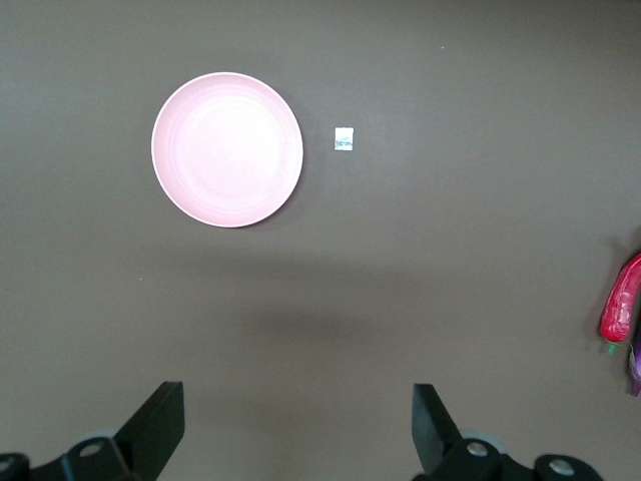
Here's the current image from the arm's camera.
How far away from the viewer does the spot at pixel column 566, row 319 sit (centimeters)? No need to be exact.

56 cm

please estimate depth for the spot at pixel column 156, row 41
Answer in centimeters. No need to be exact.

51 cm

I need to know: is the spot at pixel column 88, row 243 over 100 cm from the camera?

no

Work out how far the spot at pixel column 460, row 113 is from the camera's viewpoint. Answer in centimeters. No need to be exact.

52 cm

